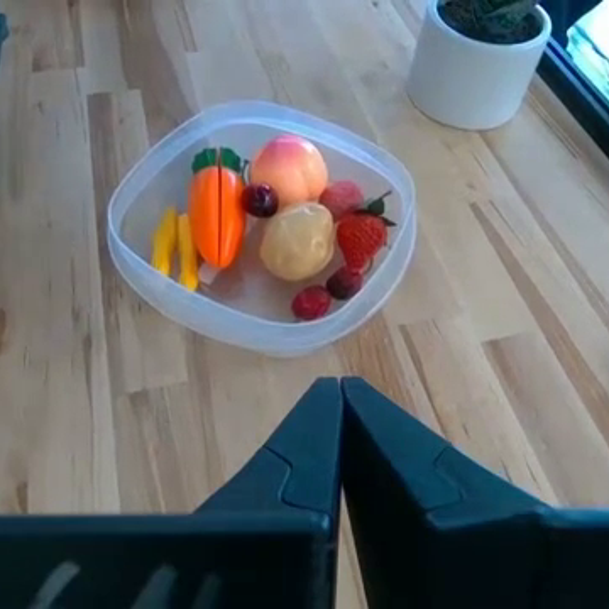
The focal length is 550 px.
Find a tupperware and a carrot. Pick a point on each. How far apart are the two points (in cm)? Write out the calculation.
Tupperware: pixel (261, 330), depth ≈ 32.3 cm
Carrot: pixel (217, 213), depth ≈ 34.6 cm
Offset in the image plane ≈ 7.8 cm
Depth offset = 34.6 − 32.3 = 2.3 cm
Total distance = √(offset in the image plane² + depth offset²) = √(7.8² + 2.3²) = 8.1 cm
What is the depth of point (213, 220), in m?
0.345
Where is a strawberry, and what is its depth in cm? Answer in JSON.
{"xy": [310, 305], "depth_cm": 34.4}
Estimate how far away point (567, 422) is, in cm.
32.6
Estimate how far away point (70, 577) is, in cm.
3.6
